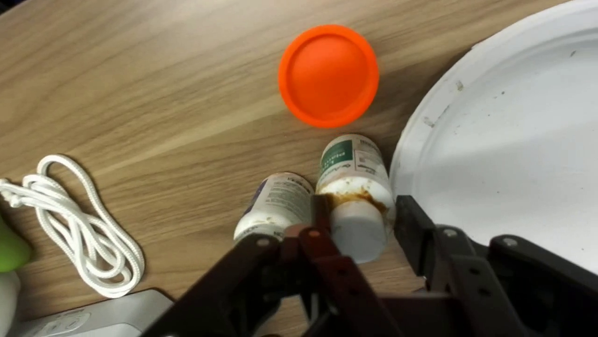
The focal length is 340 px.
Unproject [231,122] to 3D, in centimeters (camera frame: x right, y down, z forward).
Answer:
(-5.0, -3.5, 24.8)

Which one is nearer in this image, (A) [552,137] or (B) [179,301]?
(B) [179,301]

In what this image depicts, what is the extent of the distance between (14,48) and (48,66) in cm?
2.7

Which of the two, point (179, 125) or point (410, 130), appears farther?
point (179, 125)

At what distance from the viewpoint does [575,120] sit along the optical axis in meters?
0.212

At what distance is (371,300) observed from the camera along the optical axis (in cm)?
8.5

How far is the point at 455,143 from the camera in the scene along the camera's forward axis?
22.3 centimetres

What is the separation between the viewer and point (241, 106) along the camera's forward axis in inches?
9.52

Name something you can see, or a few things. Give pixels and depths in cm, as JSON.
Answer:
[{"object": "green-labelled bottle", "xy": [357, 184], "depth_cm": 16.3}, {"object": "white plate", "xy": [514, 159], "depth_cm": 22.7}]

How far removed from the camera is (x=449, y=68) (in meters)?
0.211

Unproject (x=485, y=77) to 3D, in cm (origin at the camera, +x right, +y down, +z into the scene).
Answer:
(10.3, -5.2, 19.2)

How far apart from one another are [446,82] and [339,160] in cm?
7.9

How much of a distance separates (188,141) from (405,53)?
165 millimetres

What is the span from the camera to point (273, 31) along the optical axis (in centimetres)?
21.8

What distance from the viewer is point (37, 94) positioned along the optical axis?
10.35 inches

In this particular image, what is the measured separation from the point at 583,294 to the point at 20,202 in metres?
0.375

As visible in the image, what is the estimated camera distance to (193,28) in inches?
8.85

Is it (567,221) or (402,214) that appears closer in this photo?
(402,214)
